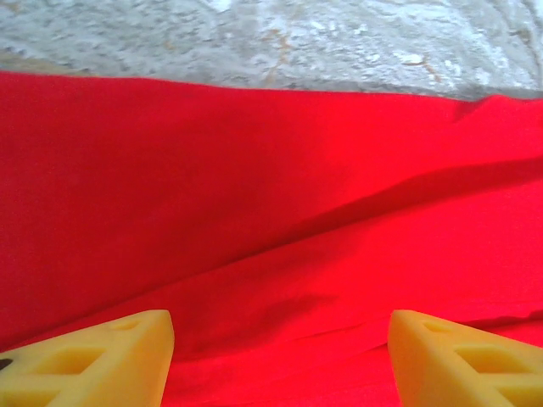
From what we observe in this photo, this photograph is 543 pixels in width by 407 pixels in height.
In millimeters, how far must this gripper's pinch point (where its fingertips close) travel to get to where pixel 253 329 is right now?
31

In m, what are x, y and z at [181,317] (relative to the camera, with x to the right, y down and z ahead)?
(-0.033, 0.039, 0.114)

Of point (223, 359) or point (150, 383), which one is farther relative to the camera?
point (223, 359)

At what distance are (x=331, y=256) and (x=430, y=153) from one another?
0.204ft

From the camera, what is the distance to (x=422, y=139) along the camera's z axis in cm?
13.9

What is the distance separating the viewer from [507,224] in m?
0.161

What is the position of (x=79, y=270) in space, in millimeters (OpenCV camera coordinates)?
(-62, 21, 103)

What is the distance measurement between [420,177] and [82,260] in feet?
0.431

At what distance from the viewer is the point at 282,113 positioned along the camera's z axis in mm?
119

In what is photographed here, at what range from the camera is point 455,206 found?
0.492 ft

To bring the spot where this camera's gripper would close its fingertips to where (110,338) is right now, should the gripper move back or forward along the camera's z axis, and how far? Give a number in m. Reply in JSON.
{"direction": "back", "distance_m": 0.019}

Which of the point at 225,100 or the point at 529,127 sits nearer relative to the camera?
the point at 225,100

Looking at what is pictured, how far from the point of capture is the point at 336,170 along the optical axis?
12.7 cm

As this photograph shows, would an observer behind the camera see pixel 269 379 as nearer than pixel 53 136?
No

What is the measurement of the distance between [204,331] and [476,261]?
0.419 ft

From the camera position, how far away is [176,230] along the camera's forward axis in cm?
11.2

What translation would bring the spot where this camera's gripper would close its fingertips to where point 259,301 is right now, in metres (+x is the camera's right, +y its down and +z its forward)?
(-0.007, 0.001, 0.029)

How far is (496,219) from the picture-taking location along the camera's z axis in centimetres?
15.8

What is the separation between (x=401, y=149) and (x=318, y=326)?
0.257ft

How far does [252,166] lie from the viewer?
117 mm

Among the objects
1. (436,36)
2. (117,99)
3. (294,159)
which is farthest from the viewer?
(436,36)

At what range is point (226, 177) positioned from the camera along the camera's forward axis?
4.52 inches

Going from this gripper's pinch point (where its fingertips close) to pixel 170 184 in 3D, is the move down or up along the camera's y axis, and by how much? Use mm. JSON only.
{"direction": "up", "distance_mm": 41}

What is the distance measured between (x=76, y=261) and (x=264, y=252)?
6.1cm

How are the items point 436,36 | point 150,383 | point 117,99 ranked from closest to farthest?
1. point 150,383
2. point 117,99
3. point 436,36

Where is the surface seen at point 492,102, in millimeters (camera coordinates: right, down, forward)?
(100, -47, 152)

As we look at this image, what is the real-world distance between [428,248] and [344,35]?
0.317 feet
